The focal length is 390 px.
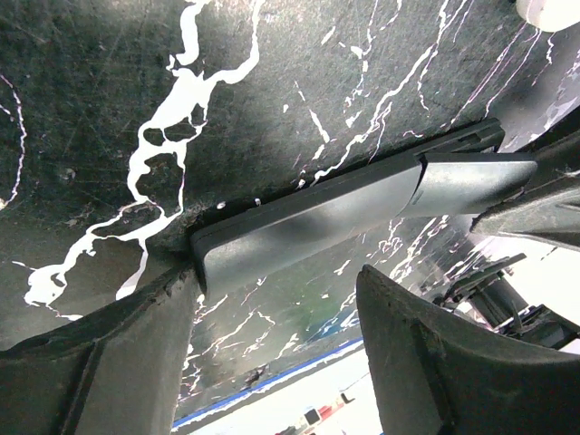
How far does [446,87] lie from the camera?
0.474ft

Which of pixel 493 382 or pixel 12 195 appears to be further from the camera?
pixel 12 195

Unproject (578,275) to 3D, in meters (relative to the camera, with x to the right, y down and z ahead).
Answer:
(0.537, 0.109, 0.731)

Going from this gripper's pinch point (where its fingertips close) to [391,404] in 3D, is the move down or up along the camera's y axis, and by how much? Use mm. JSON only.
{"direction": "down", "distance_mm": 30}

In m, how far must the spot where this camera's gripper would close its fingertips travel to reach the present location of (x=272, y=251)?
0.007

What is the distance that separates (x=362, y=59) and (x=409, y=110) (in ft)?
0.129

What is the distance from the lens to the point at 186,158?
10.6 cm

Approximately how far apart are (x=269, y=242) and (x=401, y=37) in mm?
78

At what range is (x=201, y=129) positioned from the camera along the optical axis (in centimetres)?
10.1

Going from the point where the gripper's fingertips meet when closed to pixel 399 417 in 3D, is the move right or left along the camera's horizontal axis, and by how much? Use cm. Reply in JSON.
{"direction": "right", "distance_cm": 3.2}

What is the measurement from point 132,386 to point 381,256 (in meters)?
0.198

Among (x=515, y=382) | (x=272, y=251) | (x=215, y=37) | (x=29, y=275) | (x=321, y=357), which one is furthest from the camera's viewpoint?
(x=321, y=357)

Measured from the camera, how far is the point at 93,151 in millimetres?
89

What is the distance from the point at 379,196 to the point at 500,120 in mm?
84

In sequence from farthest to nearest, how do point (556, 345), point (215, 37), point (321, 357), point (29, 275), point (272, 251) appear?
point (556, 345) → point (321, 357) → point (272, 251) → point (29, 275) → point (215, 37)

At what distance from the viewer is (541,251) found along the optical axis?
0.718 m

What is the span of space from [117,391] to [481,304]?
58.0cm

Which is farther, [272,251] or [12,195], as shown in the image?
[272,251]

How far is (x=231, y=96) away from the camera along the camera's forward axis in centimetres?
9.8

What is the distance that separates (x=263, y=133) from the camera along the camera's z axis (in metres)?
0.114

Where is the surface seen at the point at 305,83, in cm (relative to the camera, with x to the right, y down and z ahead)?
(0.4, -3.7, 10.8)

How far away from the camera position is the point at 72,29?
0.069m

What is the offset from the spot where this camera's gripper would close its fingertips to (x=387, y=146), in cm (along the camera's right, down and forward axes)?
(4.4, -4.7, 0.6)

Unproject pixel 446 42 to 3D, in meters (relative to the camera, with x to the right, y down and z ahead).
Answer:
(0.050, -0.056, 0.125)

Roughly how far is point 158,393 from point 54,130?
7.2 cm

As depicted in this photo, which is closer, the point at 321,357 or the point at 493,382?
the point at 493,382

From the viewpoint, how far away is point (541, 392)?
0.049 metres
